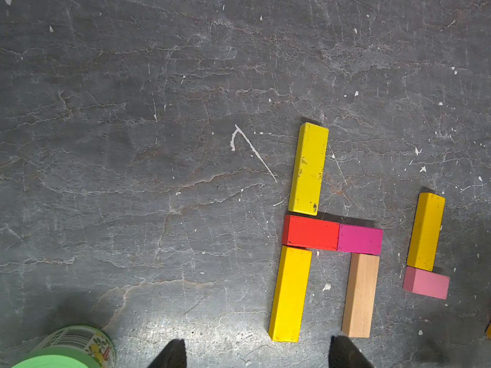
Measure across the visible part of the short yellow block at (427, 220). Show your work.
Physical span ≈ 9.0 cm
Edge pixels: (419, 268), (433, 194)
Span in pixels = √((433 − 419)² + (268 − 194)²) = 75 px
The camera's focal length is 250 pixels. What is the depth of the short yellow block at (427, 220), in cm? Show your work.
Depth = focal length × physical span ÷ span in pixels = 250 × 9.0 ÷ 75 = 30.0 cm
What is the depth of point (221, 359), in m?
0.250
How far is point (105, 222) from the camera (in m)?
0.218
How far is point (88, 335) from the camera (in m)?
0.202
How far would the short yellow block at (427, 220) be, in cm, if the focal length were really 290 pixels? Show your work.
Depth = focal length × physical span ÷ span in pixels = 290 × 9.0 ÷ 75 = 34.8 cm
